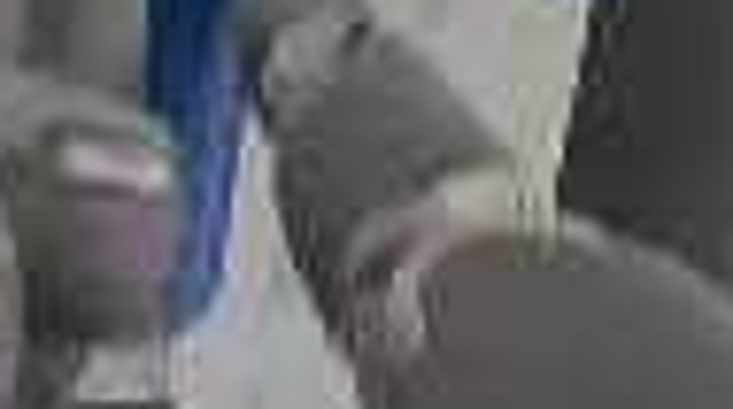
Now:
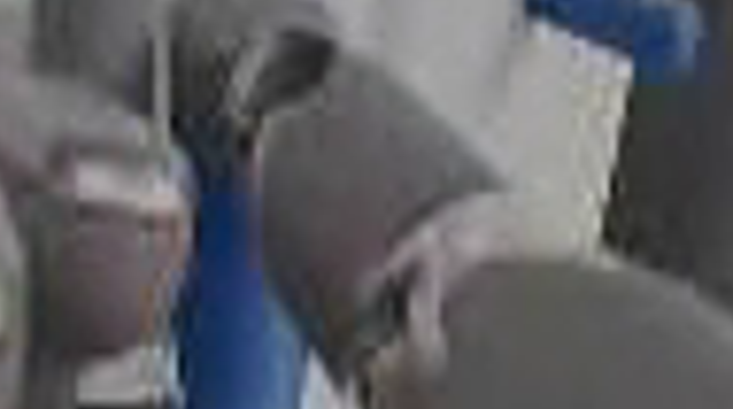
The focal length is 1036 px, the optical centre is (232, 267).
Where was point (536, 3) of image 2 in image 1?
out of view
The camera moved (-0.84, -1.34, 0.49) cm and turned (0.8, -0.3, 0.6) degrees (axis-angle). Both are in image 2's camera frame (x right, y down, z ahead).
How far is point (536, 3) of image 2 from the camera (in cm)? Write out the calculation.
In image 1: out of view, so can't triangulate
Depth ≈ 24.4 cm
